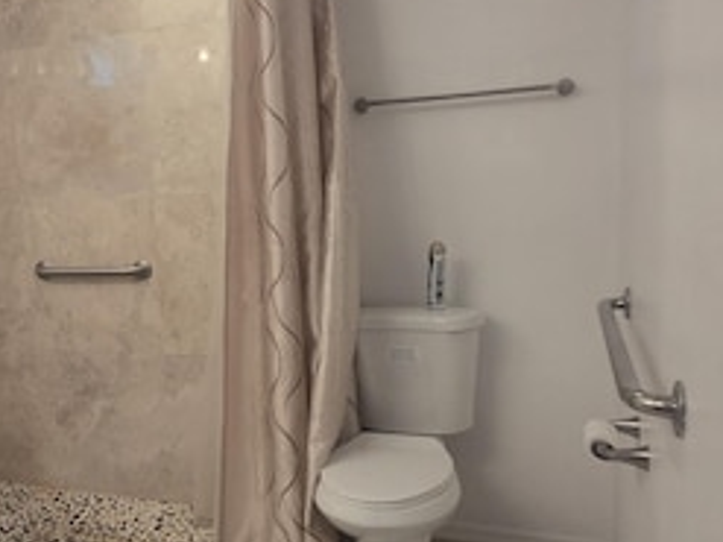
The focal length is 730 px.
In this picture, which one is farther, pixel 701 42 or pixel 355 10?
pixel 355 10

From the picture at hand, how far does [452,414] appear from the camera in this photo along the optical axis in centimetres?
221

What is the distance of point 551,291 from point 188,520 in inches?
56.7

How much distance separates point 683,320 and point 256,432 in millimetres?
1225

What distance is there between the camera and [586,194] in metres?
2.25

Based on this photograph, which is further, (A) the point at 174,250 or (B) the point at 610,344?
(A) the point at 174,250

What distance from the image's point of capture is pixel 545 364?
2.34m

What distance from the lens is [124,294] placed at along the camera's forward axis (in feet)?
8.35

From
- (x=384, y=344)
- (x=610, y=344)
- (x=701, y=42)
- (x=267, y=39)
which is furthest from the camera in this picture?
(x=384, y=344)

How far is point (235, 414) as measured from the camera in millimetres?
1993

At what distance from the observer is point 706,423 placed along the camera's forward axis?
0.86 m

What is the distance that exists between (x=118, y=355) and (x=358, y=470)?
1.14 metres

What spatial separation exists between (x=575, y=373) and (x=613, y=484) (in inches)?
13.4

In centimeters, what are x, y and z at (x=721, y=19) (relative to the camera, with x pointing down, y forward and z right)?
(-26, 86, 35)

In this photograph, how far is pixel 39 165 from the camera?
253 centimetres

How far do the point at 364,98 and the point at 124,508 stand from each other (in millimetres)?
1691

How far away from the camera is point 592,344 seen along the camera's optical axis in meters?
2.31

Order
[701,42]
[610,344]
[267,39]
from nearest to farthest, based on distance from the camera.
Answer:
[701,42] → [610,344] → [267,39]

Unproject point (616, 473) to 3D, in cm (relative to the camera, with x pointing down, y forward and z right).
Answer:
(59, 228, 70)

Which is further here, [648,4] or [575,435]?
[575,435]

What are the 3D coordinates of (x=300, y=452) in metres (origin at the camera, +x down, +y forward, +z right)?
(0.49, 1.97, -0.18)

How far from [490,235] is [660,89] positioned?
3.17 feet

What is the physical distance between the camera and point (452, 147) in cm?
231
